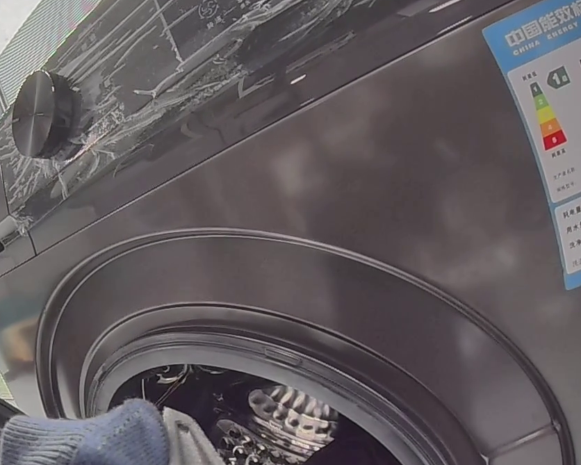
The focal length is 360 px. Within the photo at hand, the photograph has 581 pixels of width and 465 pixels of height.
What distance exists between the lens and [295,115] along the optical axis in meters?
0.160

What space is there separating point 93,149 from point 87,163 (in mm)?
13

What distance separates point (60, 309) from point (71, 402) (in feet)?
0.387

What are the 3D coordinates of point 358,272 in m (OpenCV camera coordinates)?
(0.032, 0.019, 0.179)

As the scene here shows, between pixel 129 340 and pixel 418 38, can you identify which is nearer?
pixel 418 38

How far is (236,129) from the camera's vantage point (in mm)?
167

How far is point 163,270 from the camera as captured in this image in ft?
0.706

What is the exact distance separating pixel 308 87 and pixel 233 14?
0.047 m

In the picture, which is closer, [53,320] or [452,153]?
[452,153]

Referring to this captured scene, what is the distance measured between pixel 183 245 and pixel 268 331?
70mm

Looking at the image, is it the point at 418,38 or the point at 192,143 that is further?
the point at 192,143

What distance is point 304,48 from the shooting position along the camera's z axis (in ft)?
0.483

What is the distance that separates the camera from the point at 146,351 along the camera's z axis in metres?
0.232

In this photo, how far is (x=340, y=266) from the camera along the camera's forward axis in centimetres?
18.1

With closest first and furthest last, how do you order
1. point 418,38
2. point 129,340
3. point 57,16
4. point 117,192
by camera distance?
point 418,38
point 117,192
point 129,340
point 57,16

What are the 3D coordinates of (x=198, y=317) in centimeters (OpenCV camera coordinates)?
(-5.5, 5.4, 22.0)

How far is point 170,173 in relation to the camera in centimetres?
18.3

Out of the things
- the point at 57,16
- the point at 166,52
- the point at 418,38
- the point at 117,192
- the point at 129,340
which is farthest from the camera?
the point at 57,16

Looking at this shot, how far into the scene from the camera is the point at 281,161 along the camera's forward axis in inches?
6.60

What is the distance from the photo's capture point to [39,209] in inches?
8.51

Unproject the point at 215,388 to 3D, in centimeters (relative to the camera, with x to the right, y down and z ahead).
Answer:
(-11.7, 27.6, 60.7)

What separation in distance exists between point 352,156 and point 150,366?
0.627 ft

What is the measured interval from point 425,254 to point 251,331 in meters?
0.105
